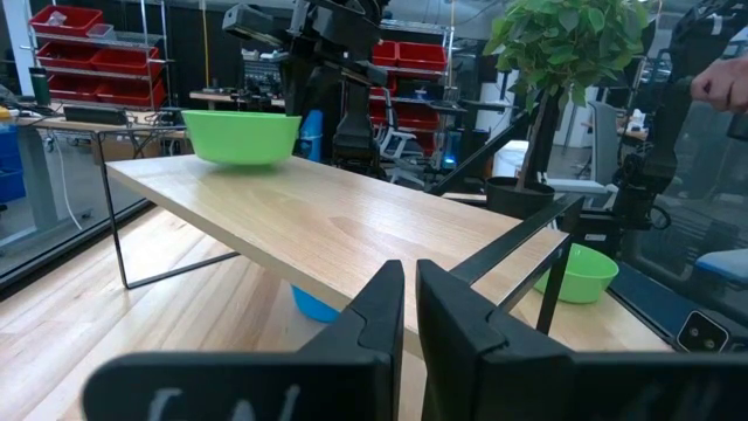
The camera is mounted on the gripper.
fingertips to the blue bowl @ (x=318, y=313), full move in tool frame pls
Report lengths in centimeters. Left: 7.9 cm, then down: 20.0 cm, then forward: 27.2 cm
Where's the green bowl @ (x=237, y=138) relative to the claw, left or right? Left
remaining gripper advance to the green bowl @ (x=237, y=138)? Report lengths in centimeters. Around 27.1 cm
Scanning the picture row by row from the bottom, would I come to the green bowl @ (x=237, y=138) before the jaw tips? No
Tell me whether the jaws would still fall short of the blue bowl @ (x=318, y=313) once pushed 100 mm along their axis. Yes
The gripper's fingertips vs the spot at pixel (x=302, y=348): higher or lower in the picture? Higher
